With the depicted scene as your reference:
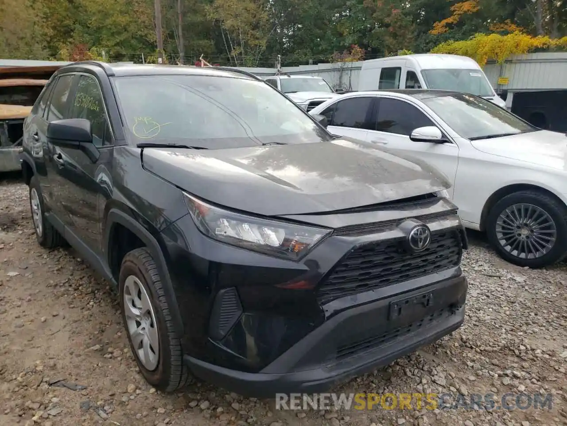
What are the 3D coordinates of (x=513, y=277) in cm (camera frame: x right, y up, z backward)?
(207, -58, -400)

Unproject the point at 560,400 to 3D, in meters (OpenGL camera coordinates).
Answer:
(1.54, -1.04, -2.47)

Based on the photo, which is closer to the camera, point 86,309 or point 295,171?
point 295,171

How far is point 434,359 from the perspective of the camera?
2.83 metres

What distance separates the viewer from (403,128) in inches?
214

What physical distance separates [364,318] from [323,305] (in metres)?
0.21

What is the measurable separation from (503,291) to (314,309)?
2522mm

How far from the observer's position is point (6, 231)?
503 centimetres

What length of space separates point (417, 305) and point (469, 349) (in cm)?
102

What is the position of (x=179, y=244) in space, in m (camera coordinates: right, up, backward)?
(-0.47, -0.14, -2.02)

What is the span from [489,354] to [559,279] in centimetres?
156

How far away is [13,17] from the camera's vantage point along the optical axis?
2825 cm

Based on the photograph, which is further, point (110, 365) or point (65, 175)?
point (65, 175)

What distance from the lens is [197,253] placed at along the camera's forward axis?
1949mm

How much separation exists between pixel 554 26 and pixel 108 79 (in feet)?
91.2

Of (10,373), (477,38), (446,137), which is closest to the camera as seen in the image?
(10,373)

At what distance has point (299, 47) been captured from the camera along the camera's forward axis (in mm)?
35625

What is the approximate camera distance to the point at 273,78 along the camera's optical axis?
46.0ft

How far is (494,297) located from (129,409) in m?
2.88

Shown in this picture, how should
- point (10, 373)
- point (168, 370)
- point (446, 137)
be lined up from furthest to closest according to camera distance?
point (446, 137) → point (10, 373) → point (168, 370)

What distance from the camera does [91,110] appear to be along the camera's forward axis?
3125mm

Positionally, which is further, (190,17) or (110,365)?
(190,17)

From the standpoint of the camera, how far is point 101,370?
267 cm
